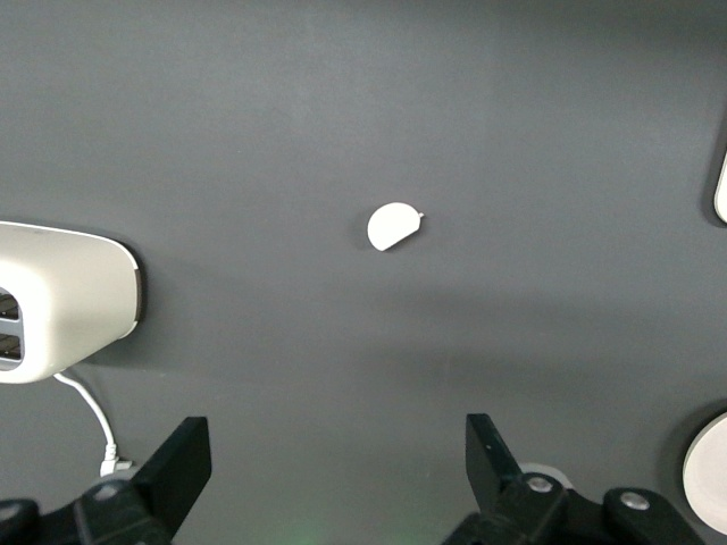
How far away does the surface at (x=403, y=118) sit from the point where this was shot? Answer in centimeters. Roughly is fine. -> 50 cm.
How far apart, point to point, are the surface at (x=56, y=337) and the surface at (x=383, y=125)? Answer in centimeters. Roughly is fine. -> 40 cm.
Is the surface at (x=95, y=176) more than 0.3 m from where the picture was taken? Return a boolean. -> True
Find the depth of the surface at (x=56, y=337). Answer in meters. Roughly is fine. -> 0.43 m.
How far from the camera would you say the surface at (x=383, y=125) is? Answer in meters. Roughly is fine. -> 0.50 m.
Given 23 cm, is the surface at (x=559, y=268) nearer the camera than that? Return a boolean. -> False
